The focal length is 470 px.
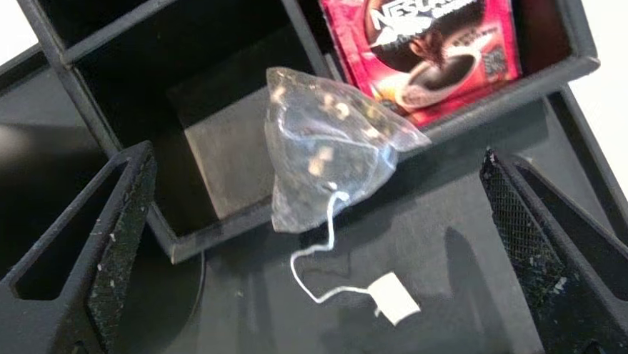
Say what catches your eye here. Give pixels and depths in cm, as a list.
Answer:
- tag (395, 297): 22.8 cm
- tea bag (323, 149): 14.3 cm
- black organizer (194, 62): 21.0 cm
- tray (253, 348): 24.0 cm

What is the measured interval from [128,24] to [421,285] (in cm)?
17.1

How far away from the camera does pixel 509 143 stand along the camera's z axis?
0.712ft

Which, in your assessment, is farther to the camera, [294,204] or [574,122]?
[574,122]

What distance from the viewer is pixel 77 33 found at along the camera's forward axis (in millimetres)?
167

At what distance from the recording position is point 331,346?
0.770 ft

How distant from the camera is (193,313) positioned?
0.791 ft

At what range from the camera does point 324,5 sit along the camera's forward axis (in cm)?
17.7

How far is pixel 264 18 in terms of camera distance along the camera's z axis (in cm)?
20.0

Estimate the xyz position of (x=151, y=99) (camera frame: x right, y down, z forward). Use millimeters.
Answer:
(-73, -35, 206)

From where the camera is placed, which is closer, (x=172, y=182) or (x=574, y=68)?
(x=574, y=68)

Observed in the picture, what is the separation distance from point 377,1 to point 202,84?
9.4 cm

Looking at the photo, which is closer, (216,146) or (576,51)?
(576,51)

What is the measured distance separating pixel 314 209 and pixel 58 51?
0.104 m

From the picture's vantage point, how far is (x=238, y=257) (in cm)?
23.7

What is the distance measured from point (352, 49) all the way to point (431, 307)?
12.7cm

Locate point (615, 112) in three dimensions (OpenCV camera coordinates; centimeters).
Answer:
(13.5, -2.9, 21.8)

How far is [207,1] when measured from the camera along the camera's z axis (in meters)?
0.164
